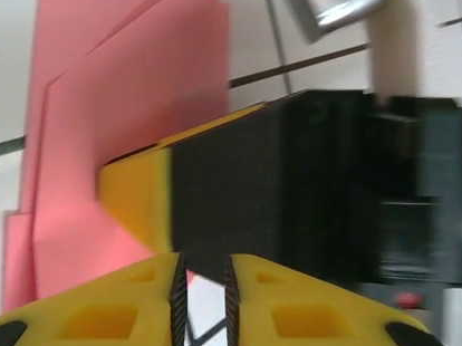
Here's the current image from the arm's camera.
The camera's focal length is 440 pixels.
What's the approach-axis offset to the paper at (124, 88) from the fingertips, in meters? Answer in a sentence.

The remaining forward travel before the fingers are even with the paper at (124, 88) is 0.088 meters.

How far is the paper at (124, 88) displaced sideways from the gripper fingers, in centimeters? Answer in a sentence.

The left/right gap between the gripper fingers and the paper at (124, 88) measures 3.1 centimeters to the left.

